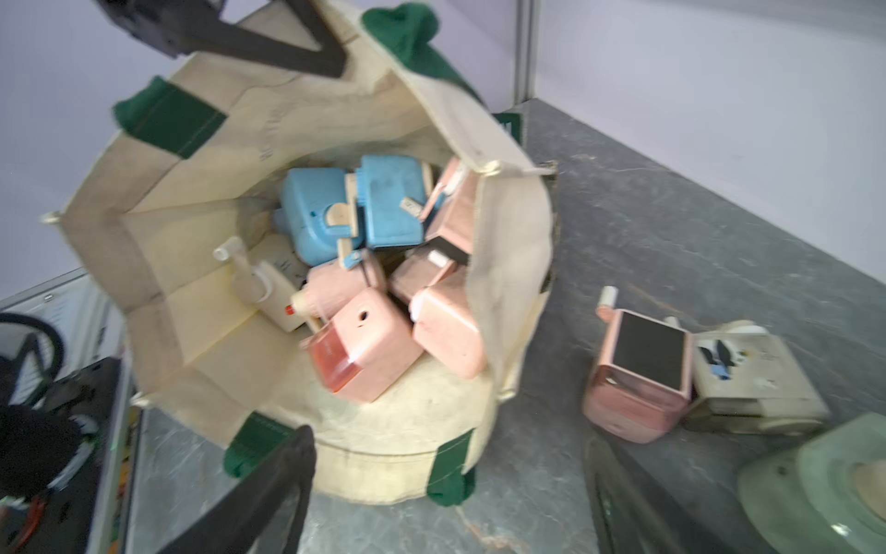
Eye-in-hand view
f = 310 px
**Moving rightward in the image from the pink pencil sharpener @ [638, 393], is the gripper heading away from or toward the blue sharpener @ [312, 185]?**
away from

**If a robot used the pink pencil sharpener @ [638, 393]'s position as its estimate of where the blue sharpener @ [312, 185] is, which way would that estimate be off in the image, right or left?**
right

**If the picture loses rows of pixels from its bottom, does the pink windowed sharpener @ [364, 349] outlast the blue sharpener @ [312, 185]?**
no

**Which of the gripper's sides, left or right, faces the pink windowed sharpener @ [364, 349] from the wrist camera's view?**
left

